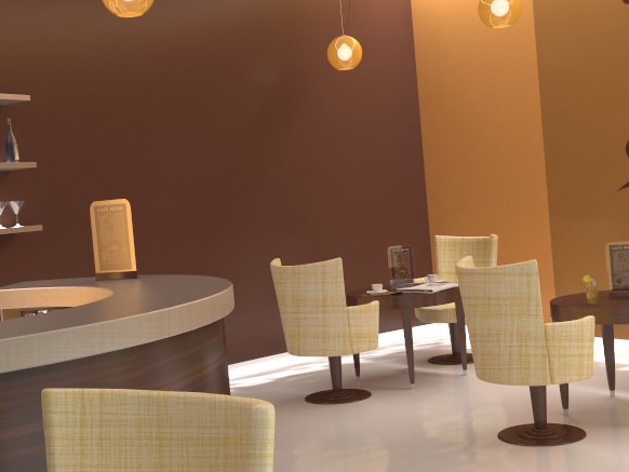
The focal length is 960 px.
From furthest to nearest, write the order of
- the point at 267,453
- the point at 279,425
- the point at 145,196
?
the point at 145,196 → the point at 279,425 → the point at 267,453

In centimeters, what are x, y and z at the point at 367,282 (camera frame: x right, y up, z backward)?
(50, -43, -901)

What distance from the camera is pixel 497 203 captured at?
28.5 feet

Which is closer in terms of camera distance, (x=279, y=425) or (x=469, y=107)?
(x=279, y=425)

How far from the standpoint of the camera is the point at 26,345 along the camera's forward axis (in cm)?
284

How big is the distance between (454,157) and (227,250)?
246cm

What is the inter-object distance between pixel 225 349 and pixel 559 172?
4.84m

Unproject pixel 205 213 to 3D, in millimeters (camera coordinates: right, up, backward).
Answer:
(-896, 187, -7865)

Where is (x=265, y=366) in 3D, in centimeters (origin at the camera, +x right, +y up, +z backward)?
(-43, -114, -835)

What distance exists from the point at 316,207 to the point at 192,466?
640 centimetres

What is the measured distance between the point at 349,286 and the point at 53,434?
660cm

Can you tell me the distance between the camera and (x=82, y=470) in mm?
2363

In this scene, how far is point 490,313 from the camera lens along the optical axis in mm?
5154

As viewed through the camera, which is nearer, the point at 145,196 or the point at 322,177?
the point at 145,196

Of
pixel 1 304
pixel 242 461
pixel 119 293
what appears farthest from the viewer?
pixel 1 304

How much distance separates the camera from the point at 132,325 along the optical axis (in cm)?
313

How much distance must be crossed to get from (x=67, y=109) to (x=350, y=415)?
2975 mm

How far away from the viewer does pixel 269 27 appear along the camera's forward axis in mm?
8372

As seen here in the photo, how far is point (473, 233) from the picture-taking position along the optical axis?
8.97 meters

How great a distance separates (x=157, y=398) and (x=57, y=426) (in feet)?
0.84

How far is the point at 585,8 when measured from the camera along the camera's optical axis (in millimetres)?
7716

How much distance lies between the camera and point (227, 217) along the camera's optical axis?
8020mm

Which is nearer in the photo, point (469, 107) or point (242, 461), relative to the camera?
point (242, 461)
